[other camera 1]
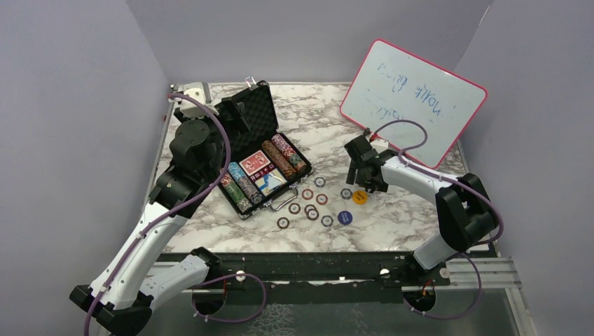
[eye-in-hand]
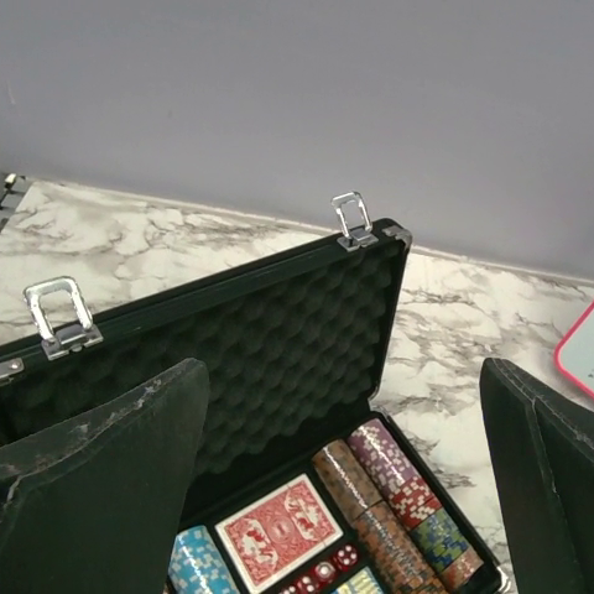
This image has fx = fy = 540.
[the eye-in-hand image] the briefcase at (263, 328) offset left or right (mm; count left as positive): 71
